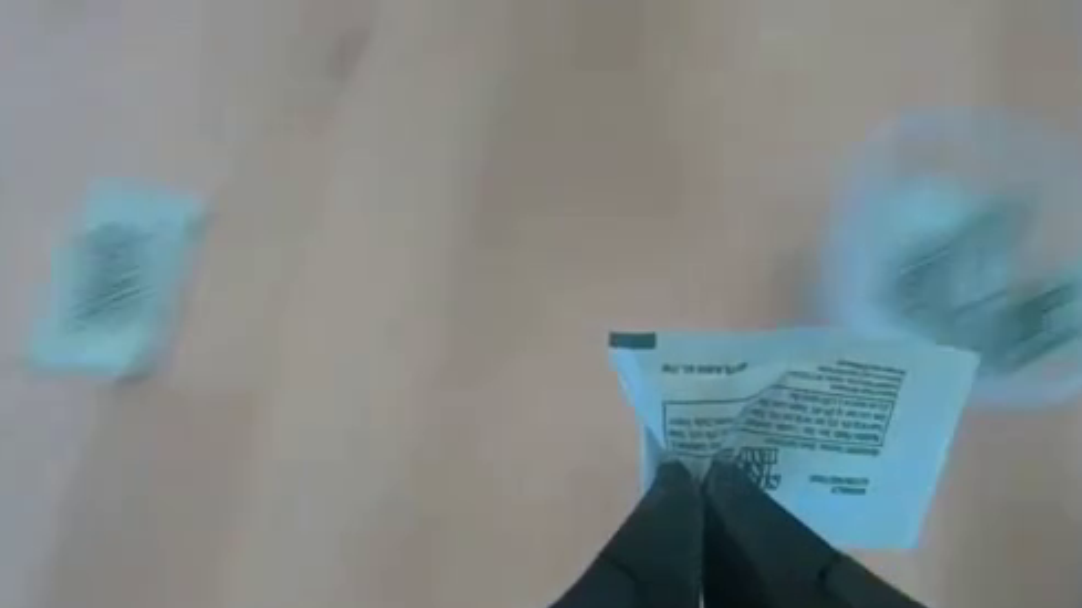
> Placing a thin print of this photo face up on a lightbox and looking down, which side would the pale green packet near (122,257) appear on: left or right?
Left
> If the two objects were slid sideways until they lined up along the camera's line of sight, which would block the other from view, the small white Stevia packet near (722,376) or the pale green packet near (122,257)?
The small white Stevia packet
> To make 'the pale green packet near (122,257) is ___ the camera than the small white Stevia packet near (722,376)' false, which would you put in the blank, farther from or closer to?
Closer to
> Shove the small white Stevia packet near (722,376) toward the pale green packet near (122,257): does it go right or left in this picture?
Left
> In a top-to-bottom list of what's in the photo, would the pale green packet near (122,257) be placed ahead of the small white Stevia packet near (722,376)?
Yes
